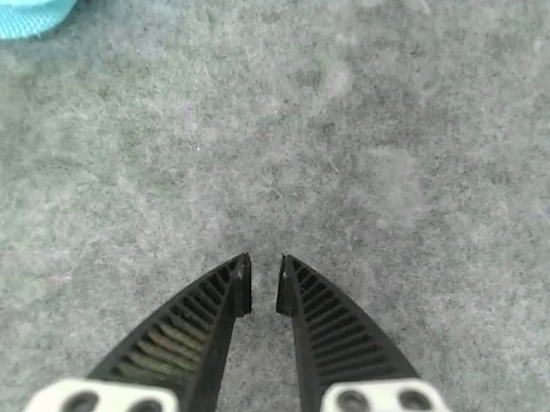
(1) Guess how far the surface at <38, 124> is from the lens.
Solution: I'd estimate 13.3 cm.
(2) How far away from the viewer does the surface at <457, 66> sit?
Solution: It's 15.0 cm away.
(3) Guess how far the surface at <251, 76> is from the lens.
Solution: Roughly 14.2 cm from the viewpoint.
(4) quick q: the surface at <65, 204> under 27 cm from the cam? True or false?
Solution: True.
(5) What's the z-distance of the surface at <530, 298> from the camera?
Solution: Roughly 14.4 cm from the viewpoint.
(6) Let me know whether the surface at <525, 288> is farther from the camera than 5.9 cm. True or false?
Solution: True.
